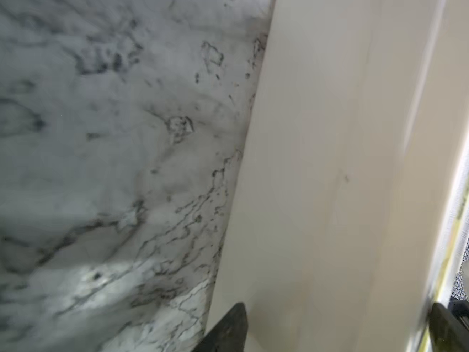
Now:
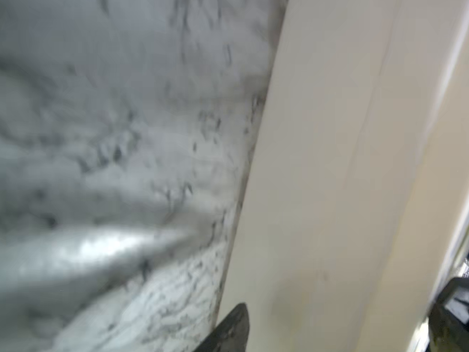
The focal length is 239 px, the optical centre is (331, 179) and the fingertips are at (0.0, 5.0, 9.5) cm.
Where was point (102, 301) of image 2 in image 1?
[88, 239]
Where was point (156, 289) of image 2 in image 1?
[151, 237]
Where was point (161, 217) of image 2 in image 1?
[160, 150]
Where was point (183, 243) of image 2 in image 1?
[181, 186]
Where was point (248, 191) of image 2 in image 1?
[247, 143]
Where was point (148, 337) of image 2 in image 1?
[139, 300]
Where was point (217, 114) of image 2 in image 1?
[220, 48]
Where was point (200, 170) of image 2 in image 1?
[202, 106]
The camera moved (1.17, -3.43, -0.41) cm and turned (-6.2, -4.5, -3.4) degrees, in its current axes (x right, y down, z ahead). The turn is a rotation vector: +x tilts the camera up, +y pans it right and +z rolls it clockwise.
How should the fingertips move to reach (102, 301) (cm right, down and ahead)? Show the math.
Same point in image 1: (88, 239)
Lens distortion: small
With the camera's turn undone = (88, 239) rotated by (6.2, 4.5, 3.4) degrees = (125, 196)
Disparity in y = 196 - 301 = -105 px
Pixels from centre = 196 - 179 = 17 px
Depth = (focal length * move down - pixels from centre * move ahead) / disparity = (239 * (-3.43) - 17 * (-0.41)) / (-105) = (-819.77 - (-6.97)) / (-105) = -812.8 / (-105) = 7.7 cm
Right of the camera: about -7.5 cm
Down from the camera: about 3.7 cm
Offset = (right, down, depth) - fingertips = (-7.5, 3.7, 7.7) - (0.0, 5.0, 9.5) = (-7.5, -1.3, -1.8) cm
Between the fingers? no
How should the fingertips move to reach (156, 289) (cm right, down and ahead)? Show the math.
Same point in image 1: (151, 237)
Lens distortion: small
With the camera's turn undone = (151, 237) rotated by (6.2, 4.5, 3.4) degrees = (179, 198)
Disparity in y = 198 - 289 = -91 px
Pixels from centre = 198 - 179 = 19 px
Depth = (focal length * move down - pixels from centre * move ahead) / disparity = (239 * (-3.43) - 19 * (-0.41)) / (-91) = (-819.77 - (-7.79)) / (-91) = -811.98 / (-91) = 8.9 cm
Right of the camera: about -6.6 cm
Down from the camera: about 3.8 cm
Offset = (right, down, depth) - fingertips = (-6.6, 3.8, 8.9) - (0.0, 5.0, 9.5) = (-6.6, -1.2, -0.6) cm
Between the fingers? no
